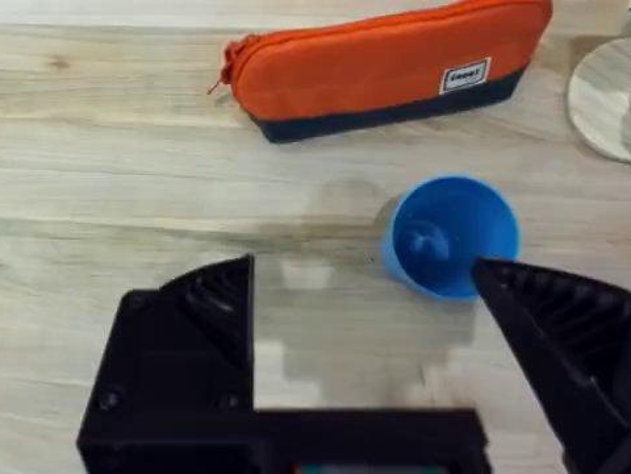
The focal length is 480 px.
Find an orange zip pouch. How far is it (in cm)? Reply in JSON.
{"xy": [414, 65], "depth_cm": 33.5}
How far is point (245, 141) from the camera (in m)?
0.414
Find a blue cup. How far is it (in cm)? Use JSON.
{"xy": [452, 223], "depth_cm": 35.0}
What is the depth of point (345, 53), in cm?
32.4
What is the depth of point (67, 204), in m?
0.423
